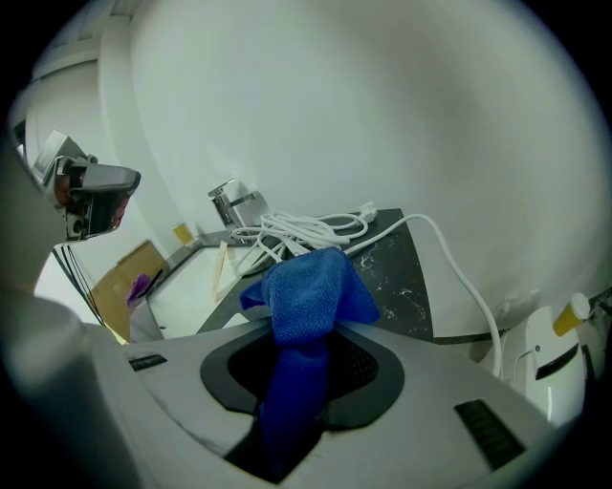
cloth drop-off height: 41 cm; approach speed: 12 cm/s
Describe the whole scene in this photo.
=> A fisheye view looks past a grey and black device toward a pale wall, with a blue cloth draped at the center. Behind the cloth, a coiled white cable lies on a dark marbled surface. There is a brown box-like object on the left and a yellow and white cup on the right.
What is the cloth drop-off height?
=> The cloth drop-off height is 41 cm.
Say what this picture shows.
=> A wide-angle view of a blue cloth in front of a coiled white cable on a dark surface, with a pale wall behind.
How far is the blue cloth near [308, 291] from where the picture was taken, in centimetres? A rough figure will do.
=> 9 cm.
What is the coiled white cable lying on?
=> A dark, marbled surface
